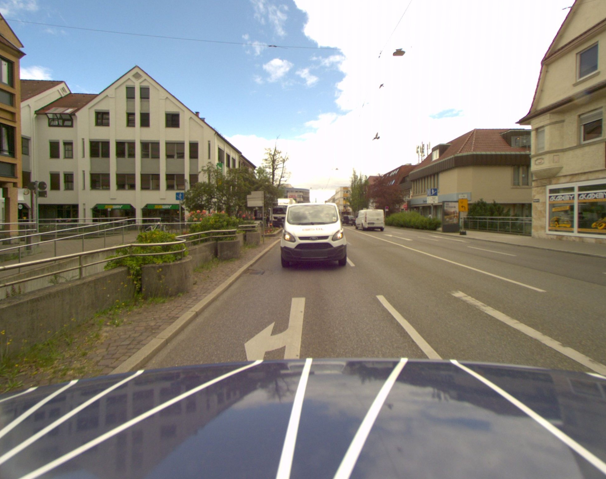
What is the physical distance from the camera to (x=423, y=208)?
138 feet

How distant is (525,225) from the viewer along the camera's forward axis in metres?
20.0

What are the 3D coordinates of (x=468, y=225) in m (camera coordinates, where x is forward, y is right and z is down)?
(27.47, 16.55, -1.48)

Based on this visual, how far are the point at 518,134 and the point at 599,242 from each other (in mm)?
22773

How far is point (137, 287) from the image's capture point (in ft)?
16.2

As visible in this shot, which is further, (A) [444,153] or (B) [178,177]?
(A) [444,153]

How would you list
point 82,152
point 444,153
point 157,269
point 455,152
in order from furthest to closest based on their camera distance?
1. point 444,153
2. point 455,152
3. point 82,152
4. point 157,269

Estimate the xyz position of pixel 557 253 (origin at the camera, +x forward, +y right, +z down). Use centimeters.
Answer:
(1152, 1062, 55)

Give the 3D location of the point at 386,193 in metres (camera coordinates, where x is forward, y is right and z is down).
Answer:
(43.97, 13.47, -7.35)

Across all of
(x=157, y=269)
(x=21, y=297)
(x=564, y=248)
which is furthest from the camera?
(x=564, y=248)

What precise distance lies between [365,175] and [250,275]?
71.1 meters

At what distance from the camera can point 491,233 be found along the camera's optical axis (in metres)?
23.6

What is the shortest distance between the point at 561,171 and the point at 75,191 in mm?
40751

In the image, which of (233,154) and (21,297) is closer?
(21,297)

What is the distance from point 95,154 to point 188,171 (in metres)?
14.2

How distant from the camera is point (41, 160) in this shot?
96.5ft

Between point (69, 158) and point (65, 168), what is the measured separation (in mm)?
1088

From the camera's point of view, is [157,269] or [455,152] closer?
[157,269]

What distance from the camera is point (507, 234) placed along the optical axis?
2182 centimetres

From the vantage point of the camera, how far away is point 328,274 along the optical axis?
26.6 ft

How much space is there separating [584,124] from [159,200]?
33.5 m

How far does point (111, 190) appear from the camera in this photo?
96.3ft

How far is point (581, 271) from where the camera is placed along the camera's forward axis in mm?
7969
